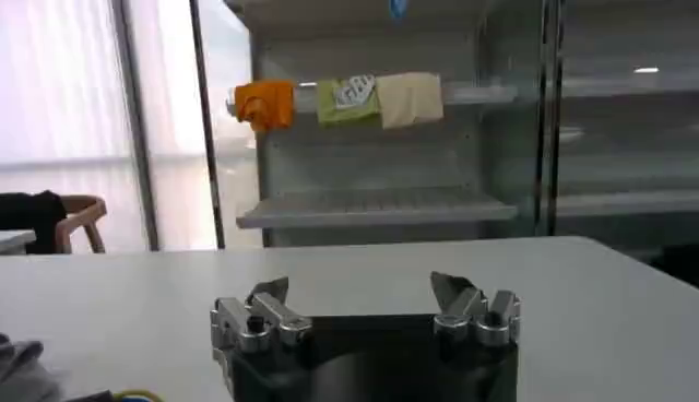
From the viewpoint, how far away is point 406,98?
109.5 centimetres

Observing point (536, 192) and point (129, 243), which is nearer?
point (536, 192)

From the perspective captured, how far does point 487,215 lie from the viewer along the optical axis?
1.143m

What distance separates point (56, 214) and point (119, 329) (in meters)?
1.729

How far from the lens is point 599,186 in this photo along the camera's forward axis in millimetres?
1414

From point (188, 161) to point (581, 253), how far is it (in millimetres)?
1757

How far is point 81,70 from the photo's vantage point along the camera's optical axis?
177.3cm

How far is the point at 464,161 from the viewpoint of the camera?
4.857 feet

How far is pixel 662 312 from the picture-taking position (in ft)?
1.168

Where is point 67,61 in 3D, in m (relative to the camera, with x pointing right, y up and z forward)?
(-1.419, 0.723, 1.771)

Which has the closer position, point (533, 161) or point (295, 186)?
point (533, 161)

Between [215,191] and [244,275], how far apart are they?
2.090 ft

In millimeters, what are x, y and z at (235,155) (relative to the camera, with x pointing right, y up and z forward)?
(-411, 181, 1253)

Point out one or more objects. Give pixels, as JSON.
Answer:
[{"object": "shirt", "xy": [20, 365]}]

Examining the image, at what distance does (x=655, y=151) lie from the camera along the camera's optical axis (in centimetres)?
140.3

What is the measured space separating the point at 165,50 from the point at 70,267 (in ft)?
4.842

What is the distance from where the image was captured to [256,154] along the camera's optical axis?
1503 millimetres

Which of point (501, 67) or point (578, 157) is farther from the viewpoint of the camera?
point (578, 157)
